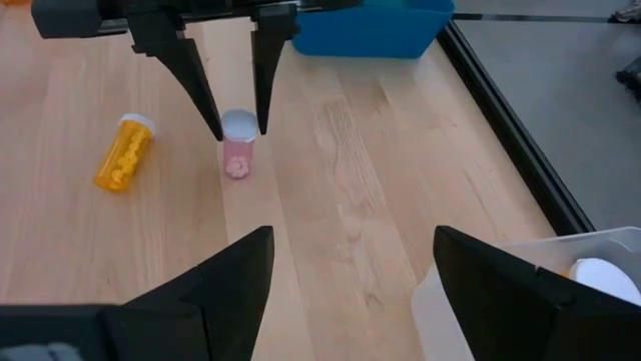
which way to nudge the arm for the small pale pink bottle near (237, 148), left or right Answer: left
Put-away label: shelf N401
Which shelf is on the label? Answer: shelf N401
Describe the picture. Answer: Black gripper fingers are around a small pink bottle with a pale cap on a wooden table, with an orange bottle and plastic bins nearby.
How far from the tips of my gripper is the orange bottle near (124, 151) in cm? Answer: 22.8 cm
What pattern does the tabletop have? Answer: wood grain
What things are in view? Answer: pink bottle, orange bottle, blue bin, whitish bin, black grippers, wooden table
